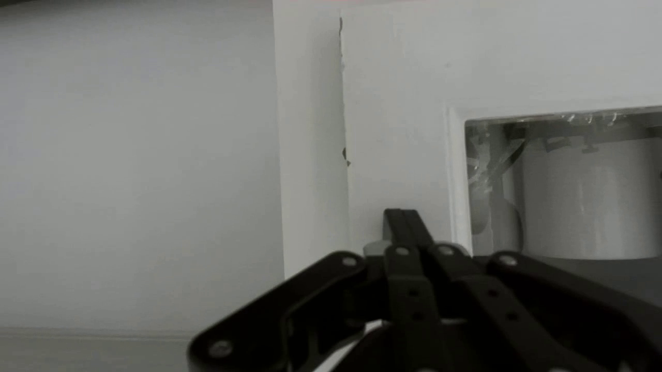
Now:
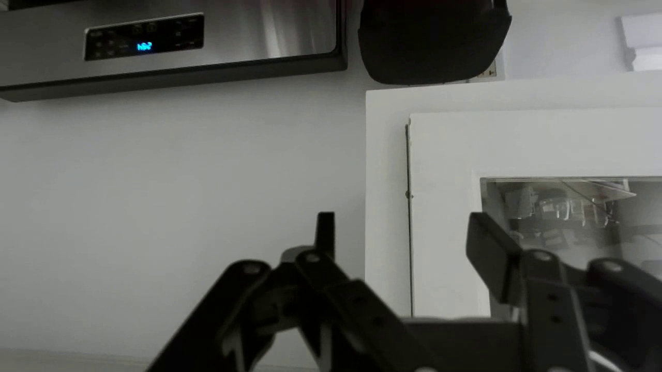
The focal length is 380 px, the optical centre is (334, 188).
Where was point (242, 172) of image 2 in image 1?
[174, 106]
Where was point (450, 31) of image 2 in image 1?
out of view
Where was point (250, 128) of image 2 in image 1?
[175, 47]
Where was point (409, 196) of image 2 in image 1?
[348, 157]
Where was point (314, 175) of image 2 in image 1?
[263, 104]
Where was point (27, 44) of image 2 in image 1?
out of view
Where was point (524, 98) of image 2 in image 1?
out of view
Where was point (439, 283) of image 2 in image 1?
hidden
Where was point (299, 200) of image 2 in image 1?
[246, 138]
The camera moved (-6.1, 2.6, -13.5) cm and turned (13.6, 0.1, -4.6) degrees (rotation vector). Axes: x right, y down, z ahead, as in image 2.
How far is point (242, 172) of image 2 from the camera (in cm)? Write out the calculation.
In image 1: (174, 106)
Lens distortion: small
Corrected for the turn = (174, 106) rotated by (-13.6, -0.1, 4.6) degrees = (181, 185)
Shift in x = 181 − 242 = -61 px
Pixels from centre = 181 − 334 = -153 px
Depth = (focal length × move right − pixels from centre × move ahead) ÷ shift = (380 × (-6.1) − (-153) × (-13.5)) ÷ (-61) = (-2318 − 2065.5) ÷ (-61) = -4383.5 ÷ (-61) = 71.9 cm
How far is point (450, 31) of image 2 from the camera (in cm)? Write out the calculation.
In image 1: out of view, so can't triangulate
Estimated depth ≈ 53.1 cm
